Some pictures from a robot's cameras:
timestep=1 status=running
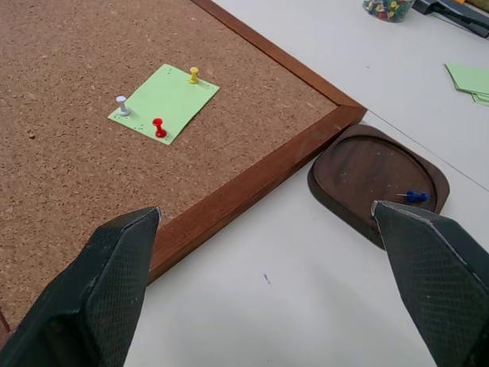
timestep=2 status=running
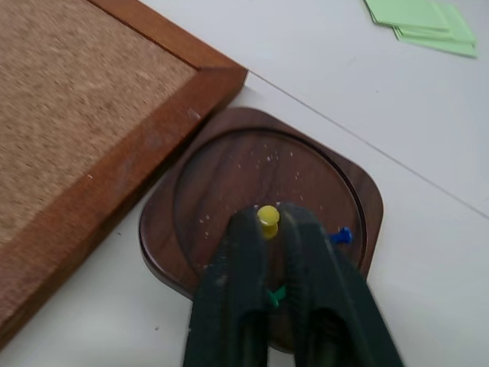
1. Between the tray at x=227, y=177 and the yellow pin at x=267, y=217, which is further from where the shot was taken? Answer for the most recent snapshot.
the tray
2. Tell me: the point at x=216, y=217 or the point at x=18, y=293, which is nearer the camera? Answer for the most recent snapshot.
the point at x=18, y=293
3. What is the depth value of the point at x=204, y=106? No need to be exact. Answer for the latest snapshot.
0.14 m
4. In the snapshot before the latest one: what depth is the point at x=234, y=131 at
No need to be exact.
0.23 m
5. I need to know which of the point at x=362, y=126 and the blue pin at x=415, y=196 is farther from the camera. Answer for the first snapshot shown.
the point at x=362, y=126
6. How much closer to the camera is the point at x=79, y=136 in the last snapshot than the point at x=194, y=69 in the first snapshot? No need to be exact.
0.12 m
